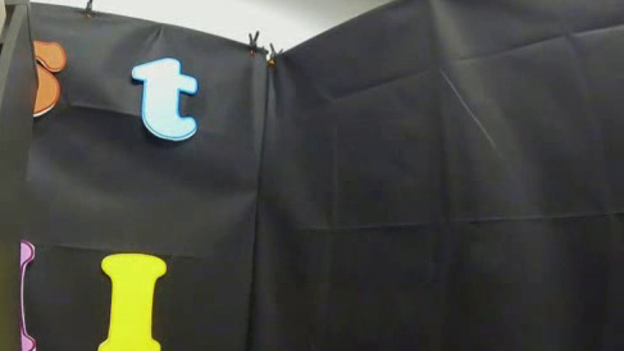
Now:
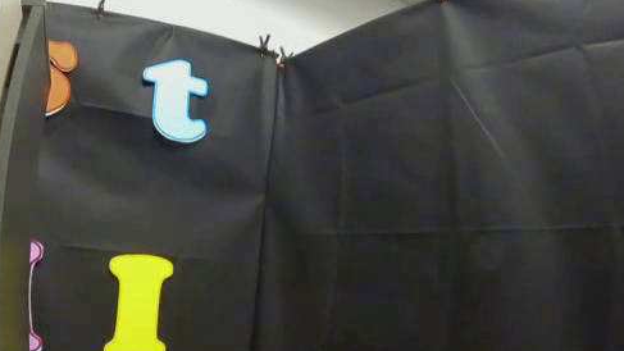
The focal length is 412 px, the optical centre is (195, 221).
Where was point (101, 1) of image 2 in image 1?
[90, 1]
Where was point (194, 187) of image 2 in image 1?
[185, 185]
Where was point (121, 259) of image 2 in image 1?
[113, 258]
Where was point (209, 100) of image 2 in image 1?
[199, 98]
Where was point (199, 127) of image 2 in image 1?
[189, 125]
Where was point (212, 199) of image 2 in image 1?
[204, 196]
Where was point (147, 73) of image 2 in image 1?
[137, 72]
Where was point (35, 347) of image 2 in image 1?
[28, 348]
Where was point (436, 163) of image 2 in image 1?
[428, 155]
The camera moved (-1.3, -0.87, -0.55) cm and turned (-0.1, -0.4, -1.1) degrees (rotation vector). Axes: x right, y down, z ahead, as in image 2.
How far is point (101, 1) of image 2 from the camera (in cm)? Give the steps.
In image 1: (90, 1)
Lens distortion: too large to triangulate
Depth by eye ≈ 103.8 cm
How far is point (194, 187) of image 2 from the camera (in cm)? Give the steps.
In image 1: (185, 185)
Lens distortion: small
With the camera's turn undone = (185, 185) rotated by (0.1, 0.4, 1.1) degrees = (189, 184)
Shift in x = 189 - 194 = -5 px, too small to triangulate
Depth by eye ≈ 115.9 cm
